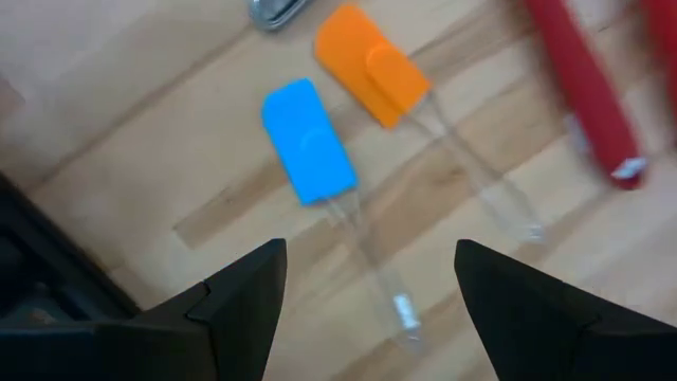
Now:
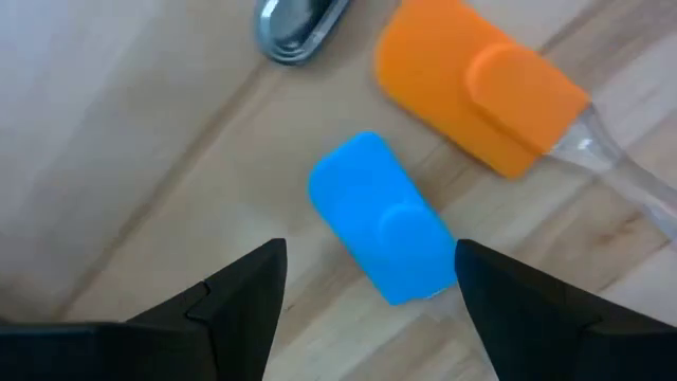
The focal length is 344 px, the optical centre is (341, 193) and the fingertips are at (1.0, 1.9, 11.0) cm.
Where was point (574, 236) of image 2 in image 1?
[423, 176]
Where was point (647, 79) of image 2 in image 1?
[465, 86]
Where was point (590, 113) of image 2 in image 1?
[434, 98]
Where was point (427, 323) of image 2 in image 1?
[326, 227]
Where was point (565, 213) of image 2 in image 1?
[418, 159]
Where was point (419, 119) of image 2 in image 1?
[338, 79]
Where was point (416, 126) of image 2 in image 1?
[335, 83]
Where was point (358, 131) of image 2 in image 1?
[300, 80]
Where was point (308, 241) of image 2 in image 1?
[255, 151]
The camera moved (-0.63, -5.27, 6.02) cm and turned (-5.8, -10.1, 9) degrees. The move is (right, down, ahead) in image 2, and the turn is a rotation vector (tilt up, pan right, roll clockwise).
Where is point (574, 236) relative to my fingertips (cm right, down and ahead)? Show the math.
Match in image 1: (423, 176)
Lens distortion: small
Corrected for the turn = (423, 176) rotated by (5.8, 10.1, -9) degrees = (485, 120)
Disparity in y = 120 - 236 = -116 px
Pixels from centre = 120 - 193 = -73 px
Depth = (focal length × move down - pixels from centre × move ahead) / disparity = (344 × (-5.27) - (-73) × 6.02) / (-116) = (-1812.88 - (-439.46)) / (-116) = -1373.42 / (-116) = 11.8 cm
Right of the camera = (x - centre x) × depth / focal length = (574 - 341) × 11.8 / 344 = 8.0 cm
Down from the camera = (y - centre y) × depth / focal length = (236 - 193) × 11.8 / 344 = 1.5 cm
From the fingertips = (right, down, depth) - fingertips = (8.0, 1.5, 11.8) - (1.0, 1.9, 11.0) = (7.0, -0.4, 0.8) cm
Between the fingers? no
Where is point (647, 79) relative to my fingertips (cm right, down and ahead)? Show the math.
Match in image 1: (465, 86)
Lens distortion: small
Corrected for the turn = (465, 86) rotated by (5.8, 10.1, -9) degrees = (522, 10)
Disparity in x = 522 - 647 = -125 px
Pixels from centre = 522 - 341 = 181 px
Depth = (focal length × move right - pixels from centre × move ahead) / disparity = (344 × (-0.63) - 181 × 6.02) / (-125) = (-216.72 - 1089.62) / (-125) = -1306.34 / (-125) = 10.5 cm
Right of the camera ≈ 9.5 cm
Down from the camera ≈ -3.5 cm
From the fingertips = (right, down, depth) - fingertips = (9.5, -3.5, 10.5) - (1.0, 1.9, 11.0) = (8.5, -5.4, -0.5) cm
Between the fingers? no
